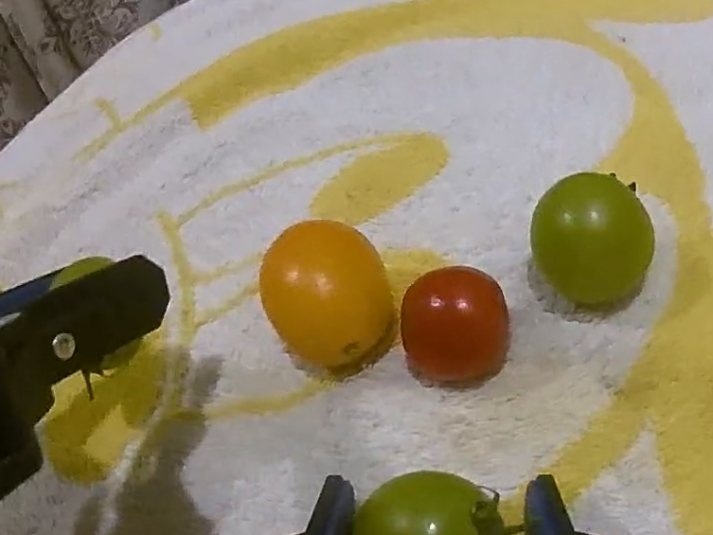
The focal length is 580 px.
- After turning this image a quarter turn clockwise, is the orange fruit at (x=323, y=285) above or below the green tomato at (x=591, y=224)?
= above
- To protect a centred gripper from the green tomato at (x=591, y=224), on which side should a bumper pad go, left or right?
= right
